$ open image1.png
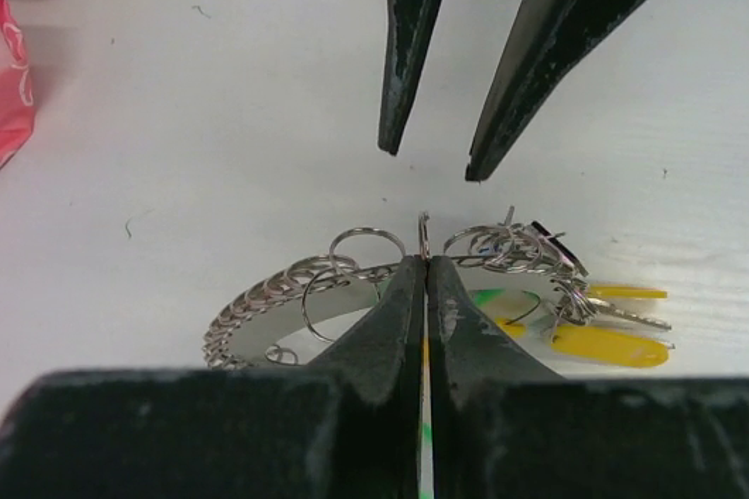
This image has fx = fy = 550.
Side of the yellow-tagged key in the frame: right.
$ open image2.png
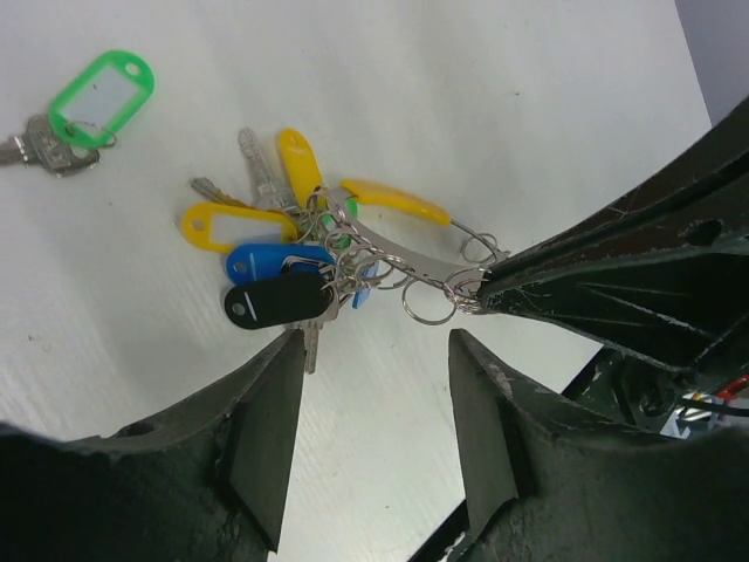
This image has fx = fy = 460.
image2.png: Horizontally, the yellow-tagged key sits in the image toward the left.
